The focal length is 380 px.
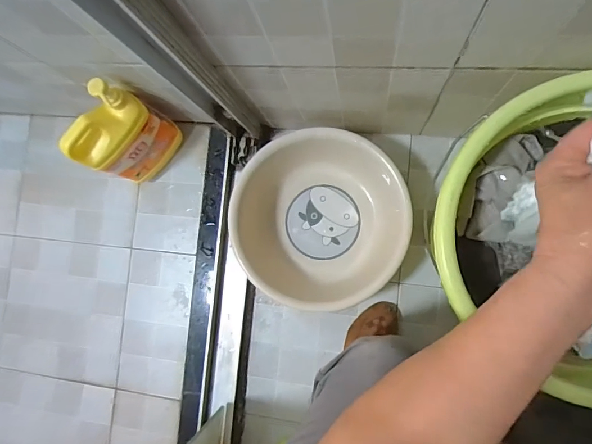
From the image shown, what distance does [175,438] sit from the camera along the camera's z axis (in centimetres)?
77.2

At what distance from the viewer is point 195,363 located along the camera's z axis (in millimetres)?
794

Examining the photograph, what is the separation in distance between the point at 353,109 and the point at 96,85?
414 mm

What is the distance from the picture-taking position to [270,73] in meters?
0.55

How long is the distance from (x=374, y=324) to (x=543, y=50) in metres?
0.51

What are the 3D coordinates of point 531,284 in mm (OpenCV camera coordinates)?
(150, 40, 241)

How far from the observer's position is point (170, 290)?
79.4cm

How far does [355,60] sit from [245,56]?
14.3 centimetres

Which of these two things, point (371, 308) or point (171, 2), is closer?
point (171, 2)

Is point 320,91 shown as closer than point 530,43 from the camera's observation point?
No

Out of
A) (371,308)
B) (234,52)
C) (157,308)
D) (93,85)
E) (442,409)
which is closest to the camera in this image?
(442,409)

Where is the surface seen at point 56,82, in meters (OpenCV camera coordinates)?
(-0.427, -0.248, 0.674)

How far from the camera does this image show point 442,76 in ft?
1.63

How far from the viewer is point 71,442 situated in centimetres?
90.1

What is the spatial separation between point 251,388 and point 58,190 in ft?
2.22

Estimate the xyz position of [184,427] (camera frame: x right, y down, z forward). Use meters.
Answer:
(-0.232, 0.429, 0.785)

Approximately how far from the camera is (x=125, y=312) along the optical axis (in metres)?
0.82

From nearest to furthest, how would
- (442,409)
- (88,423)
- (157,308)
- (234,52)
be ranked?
(442,409) → (234,52) → (157,308) → (88,423)

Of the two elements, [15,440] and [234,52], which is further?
[15,440]

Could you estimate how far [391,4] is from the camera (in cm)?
36.1

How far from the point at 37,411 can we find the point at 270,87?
872 millimetres

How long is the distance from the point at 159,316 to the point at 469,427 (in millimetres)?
685

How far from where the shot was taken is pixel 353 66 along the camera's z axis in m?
0.50
